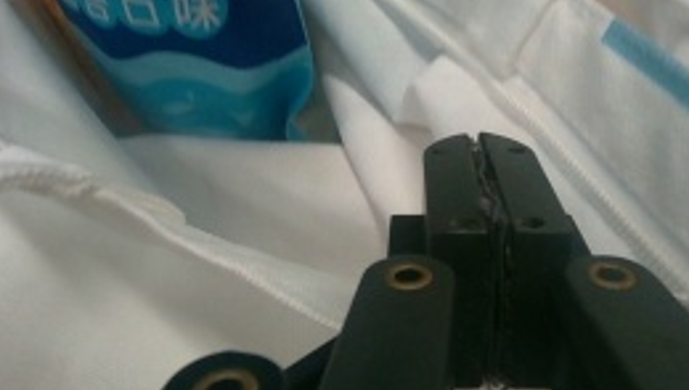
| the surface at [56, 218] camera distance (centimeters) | 20.8 |
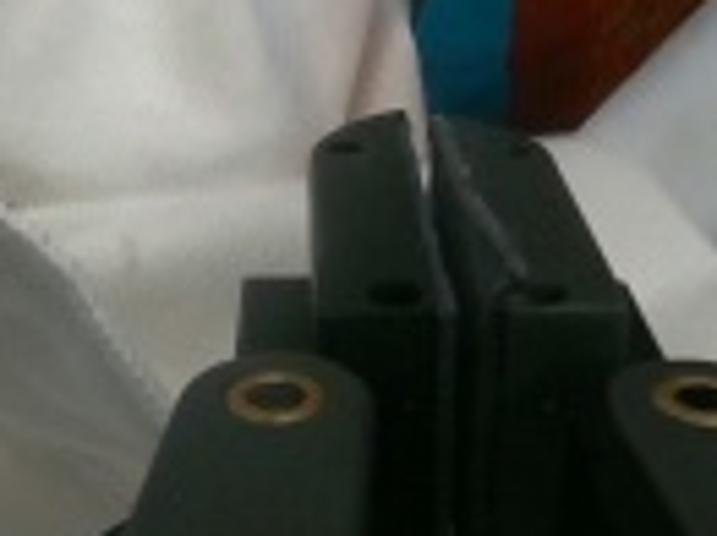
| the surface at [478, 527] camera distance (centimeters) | 8.7 |
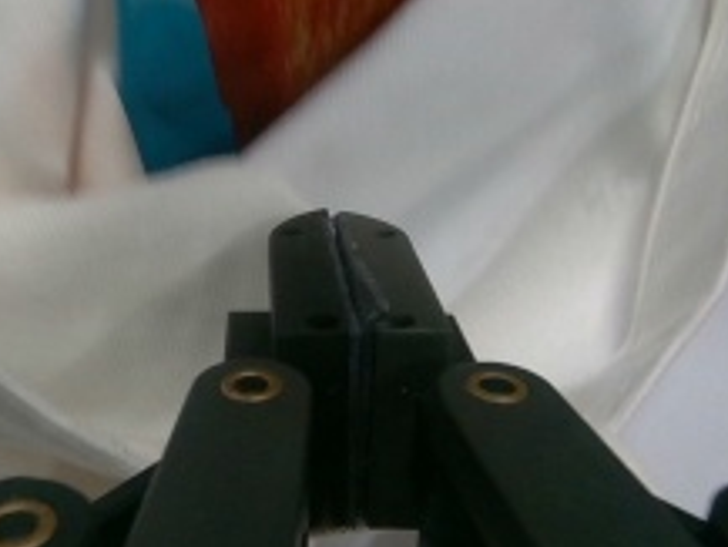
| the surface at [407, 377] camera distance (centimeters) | 8.3 |
